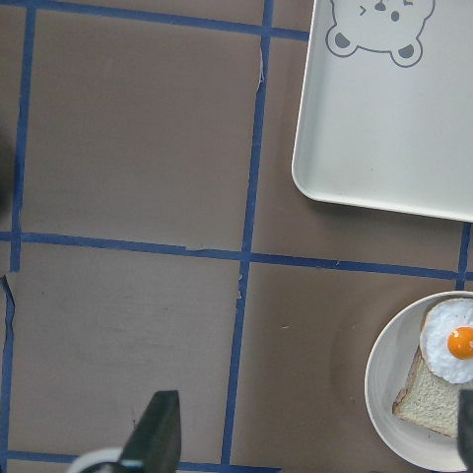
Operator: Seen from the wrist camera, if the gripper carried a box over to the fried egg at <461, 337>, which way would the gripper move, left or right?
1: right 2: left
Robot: 1: right
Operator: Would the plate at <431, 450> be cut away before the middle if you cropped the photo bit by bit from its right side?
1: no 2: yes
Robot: 2: yes
